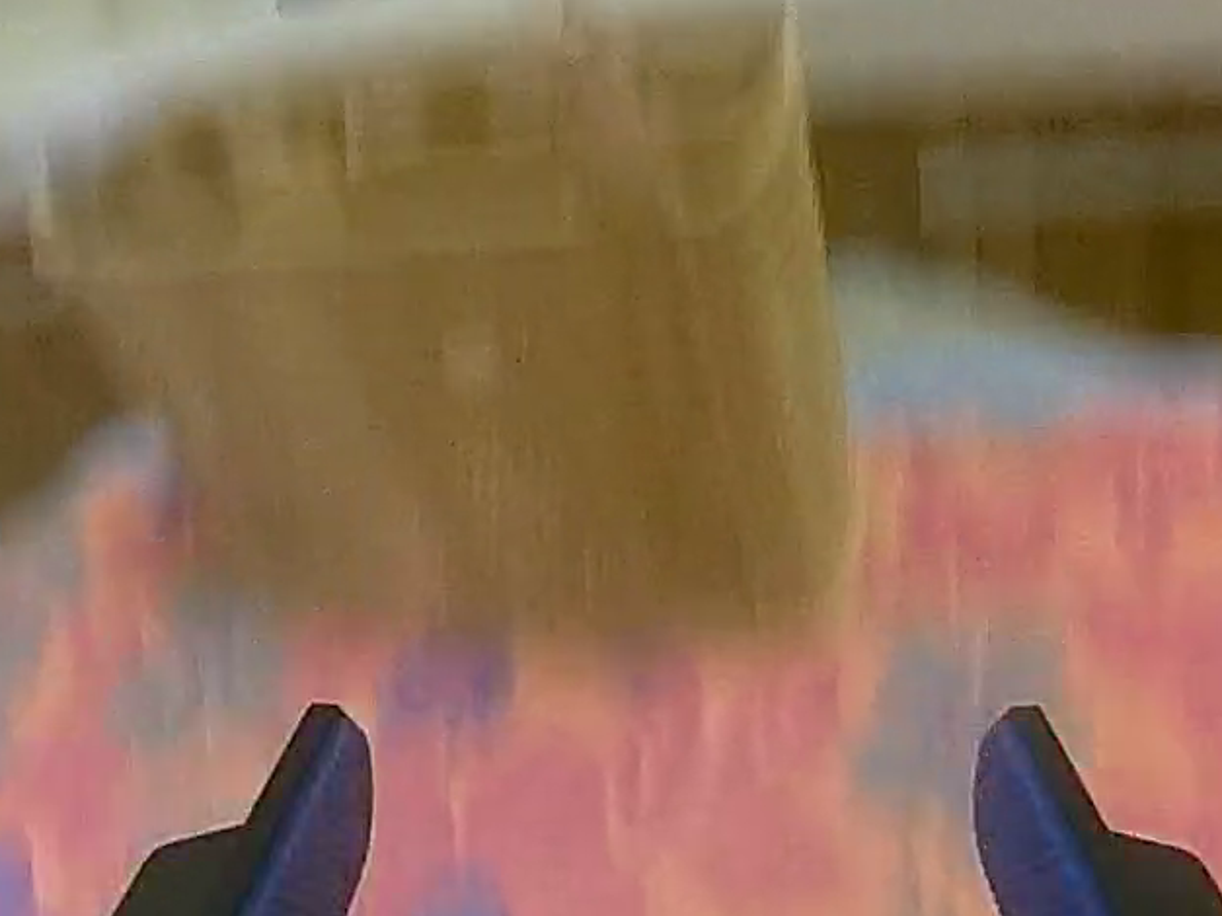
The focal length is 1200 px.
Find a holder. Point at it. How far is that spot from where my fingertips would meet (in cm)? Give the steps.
Where the fingertips would meet: pixel (692, 776), depth ≈ 12.9 cm
Holder: pixel (472, 326), depth ≈ 25.1 cm
Ahead = object depth - fingertip depth = 25.1 - 12.9 = 12.2 cm
Right of the fingertips ≈ -4.5 cm
Down from the fingertips ≈ -6.2 cm
Distance = √(ahead² + right² + down²) = √(12.2² + (-4.5)² + (-6.2)²) = 14.4 cm
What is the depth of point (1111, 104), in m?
0.395
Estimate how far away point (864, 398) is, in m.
0.374
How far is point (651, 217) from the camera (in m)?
0.221
